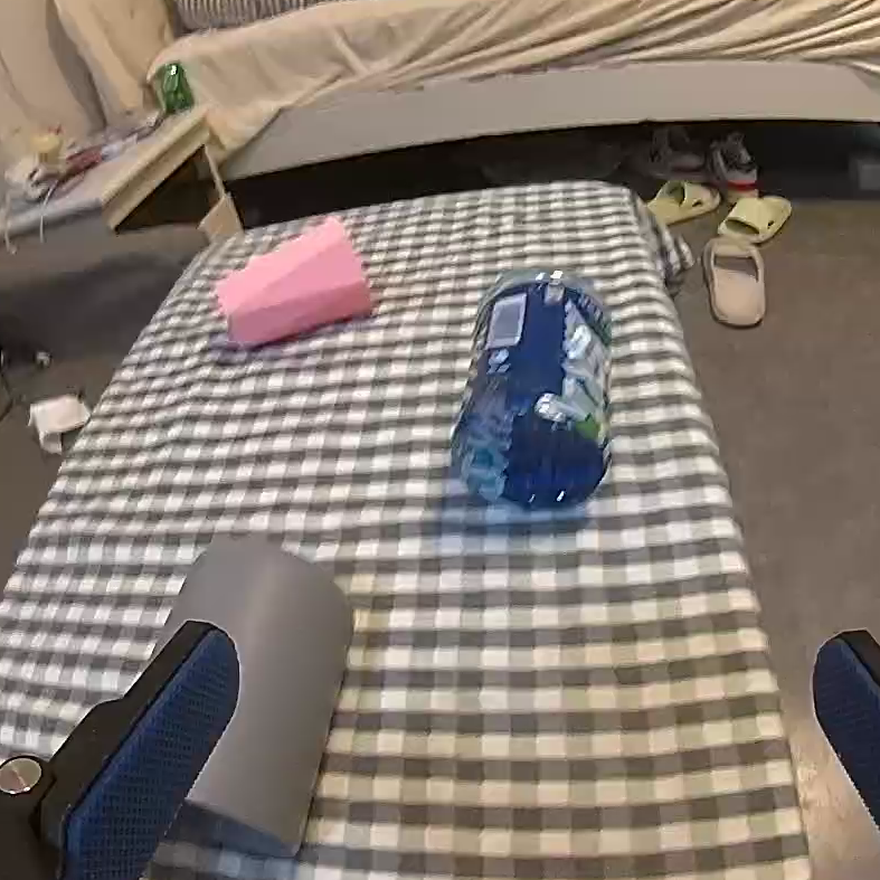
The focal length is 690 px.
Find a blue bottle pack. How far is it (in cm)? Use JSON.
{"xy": [537, 390], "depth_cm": 27.8}
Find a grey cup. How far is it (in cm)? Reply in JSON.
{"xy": [267, 672], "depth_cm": 20.6}
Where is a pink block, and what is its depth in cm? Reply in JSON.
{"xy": [293, 301], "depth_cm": 41.9}
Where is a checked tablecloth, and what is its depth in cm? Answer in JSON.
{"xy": [532, 685], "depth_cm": 25.0}
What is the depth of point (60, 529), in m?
0.332
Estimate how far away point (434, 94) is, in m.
1.344
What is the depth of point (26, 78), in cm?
107.3
